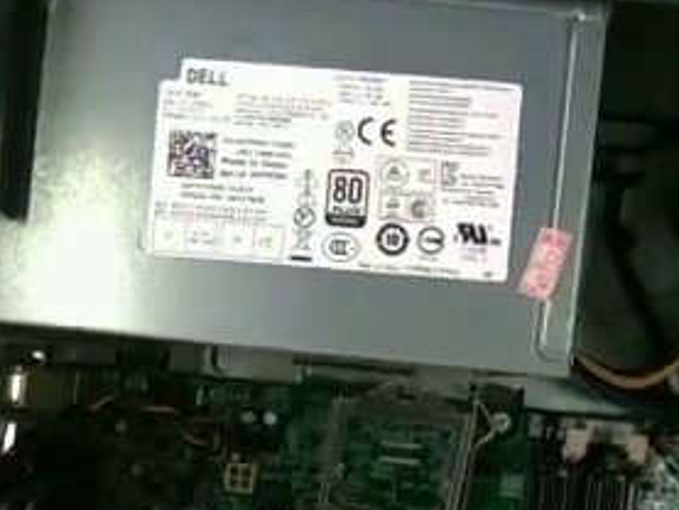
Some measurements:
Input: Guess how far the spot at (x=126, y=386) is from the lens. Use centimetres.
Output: I'd say 34.6 centimetres.
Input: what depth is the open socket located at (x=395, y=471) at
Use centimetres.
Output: About 34.4 centimetres from the camera.
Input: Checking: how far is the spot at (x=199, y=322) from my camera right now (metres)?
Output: Its depth is about 0.209 metres.
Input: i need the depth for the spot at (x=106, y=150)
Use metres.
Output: 0.213 metres or so.
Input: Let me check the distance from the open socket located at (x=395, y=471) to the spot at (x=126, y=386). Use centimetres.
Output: I get 10.2 centimetres.
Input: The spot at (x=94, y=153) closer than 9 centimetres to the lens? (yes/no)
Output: No.
